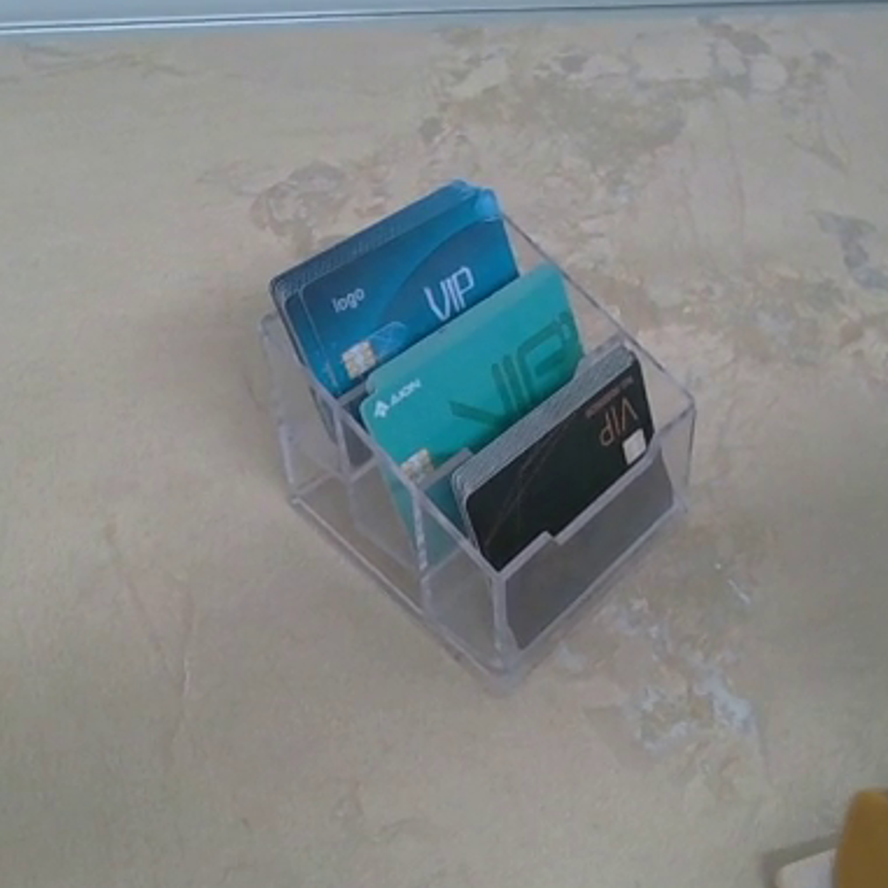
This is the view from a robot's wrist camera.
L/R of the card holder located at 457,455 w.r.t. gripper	right
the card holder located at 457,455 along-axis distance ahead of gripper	170 millimetres
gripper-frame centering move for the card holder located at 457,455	19 millimetres right, 29 millimetres down
